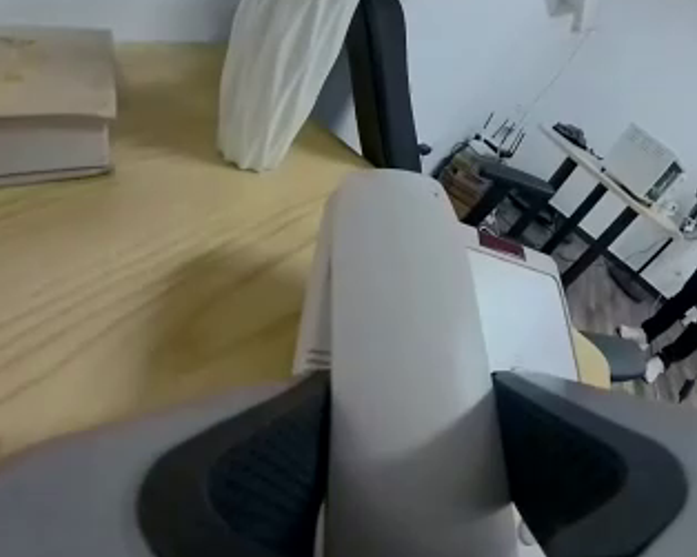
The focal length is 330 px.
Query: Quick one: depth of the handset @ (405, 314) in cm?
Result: 11.1 centimeters.
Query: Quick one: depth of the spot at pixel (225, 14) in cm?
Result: 37.4 centimeters.
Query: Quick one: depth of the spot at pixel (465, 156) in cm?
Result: 194.0 centimeters.
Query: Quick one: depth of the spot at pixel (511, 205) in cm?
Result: 260.5 centimeters.
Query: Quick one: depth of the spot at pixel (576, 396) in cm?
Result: 7.9 centimeters.
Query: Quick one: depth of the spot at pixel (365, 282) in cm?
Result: 11.8 centimeters.
